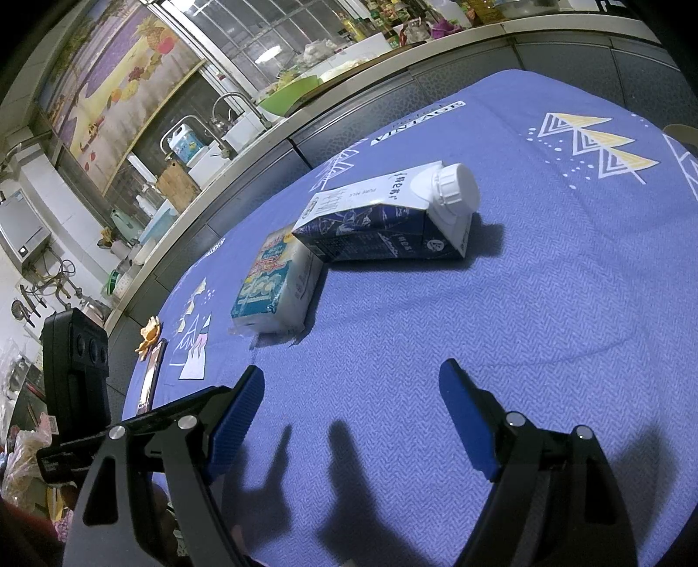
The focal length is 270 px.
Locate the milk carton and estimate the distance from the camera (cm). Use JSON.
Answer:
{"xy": [383, 223], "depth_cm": 14.5}

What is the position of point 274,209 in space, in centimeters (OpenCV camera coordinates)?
(-14.2, -16.2, 45.7)

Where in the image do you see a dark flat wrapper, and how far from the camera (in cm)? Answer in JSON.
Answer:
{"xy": [152, 375], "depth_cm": 36.1}

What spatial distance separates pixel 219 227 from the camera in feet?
2.49

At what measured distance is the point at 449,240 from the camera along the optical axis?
13.4 cm

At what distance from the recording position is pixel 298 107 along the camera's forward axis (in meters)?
0.56

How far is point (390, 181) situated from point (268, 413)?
0.17 m

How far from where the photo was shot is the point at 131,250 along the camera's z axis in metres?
1.23

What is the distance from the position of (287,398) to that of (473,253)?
149mm

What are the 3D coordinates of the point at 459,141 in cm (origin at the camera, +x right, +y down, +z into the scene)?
(11.3, -16.5, 23.1)

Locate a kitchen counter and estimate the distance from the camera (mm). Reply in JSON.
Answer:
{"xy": [278, 127], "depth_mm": 576}

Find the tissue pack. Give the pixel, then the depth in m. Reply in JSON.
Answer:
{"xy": [274, 287], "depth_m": 0.190}

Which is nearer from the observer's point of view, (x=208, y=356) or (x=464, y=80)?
(x=208, y=356)

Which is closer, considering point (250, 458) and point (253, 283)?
point (250, 458)

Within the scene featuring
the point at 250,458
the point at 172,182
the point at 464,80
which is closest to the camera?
the point at 250,458

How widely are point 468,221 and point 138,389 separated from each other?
62.3 centimetres

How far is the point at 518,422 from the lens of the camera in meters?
0.06

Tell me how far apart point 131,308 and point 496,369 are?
1.36 metres

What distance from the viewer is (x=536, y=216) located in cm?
12.8

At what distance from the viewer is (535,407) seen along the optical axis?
0.08 metres

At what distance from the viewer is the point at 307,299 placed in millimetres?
200
